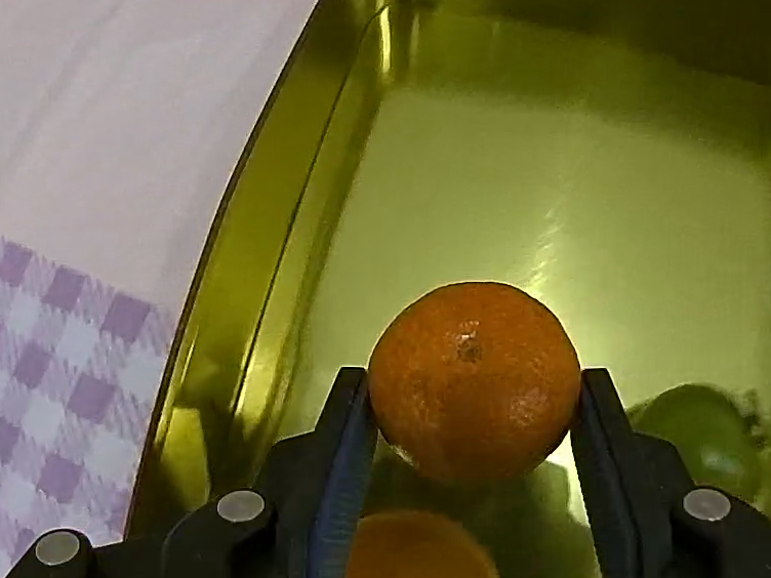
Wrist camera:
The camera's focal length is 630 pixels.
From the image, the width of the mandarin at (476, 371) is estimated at 3.7 cm.
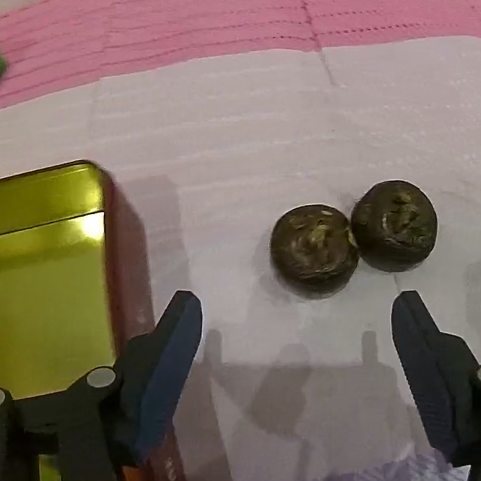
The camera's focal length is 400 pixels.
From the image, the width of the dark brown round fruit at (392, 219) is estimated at 4.0 cm.
